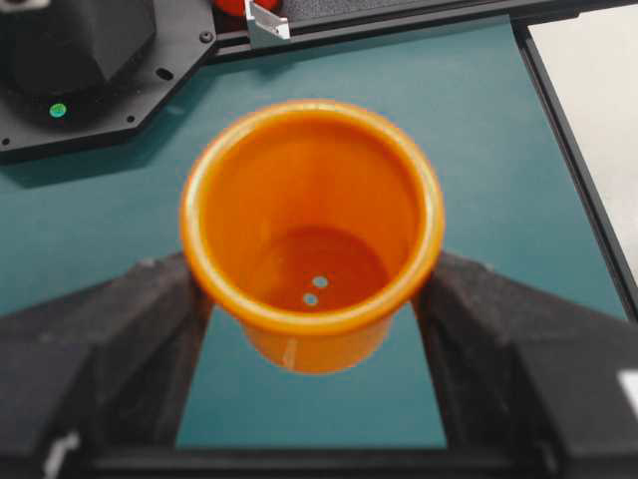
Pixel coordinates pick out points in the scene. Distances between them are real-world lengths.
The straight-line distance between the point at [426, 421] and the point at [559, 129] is 21.9cm.
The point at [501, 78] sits 44.0cm from the camera.
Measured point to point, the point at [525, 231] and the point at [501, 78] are 11.5cm apart.
